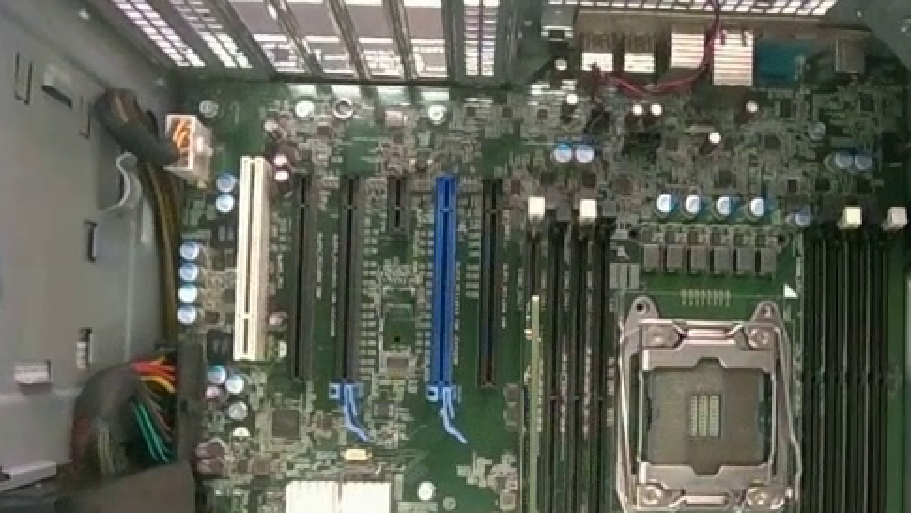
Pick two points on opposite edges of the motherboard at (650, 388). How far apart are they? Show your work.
Real span ~ 30.3 cm
Endpoints: (207, 387), (900, 390)
Span in pixels = sqrt((900 - 207)**2 + (390 - 387)**2) = 693 px
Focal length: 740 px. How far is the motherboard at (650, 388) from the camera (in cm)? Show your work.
Distance from the camera = focal length * real span / span in pixels = 740 * 30.3 / 693 = 32.4 cm
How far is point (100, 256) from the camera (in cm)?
27.0
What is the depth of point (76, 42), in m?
0.248
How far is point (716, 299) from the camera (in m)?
0.327
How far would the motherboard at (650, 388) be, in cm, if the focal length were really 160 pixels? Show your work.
Distance from the camera = focal length * real span / span in pixels = 160 * 30.3 / 693 = 7.0 cm
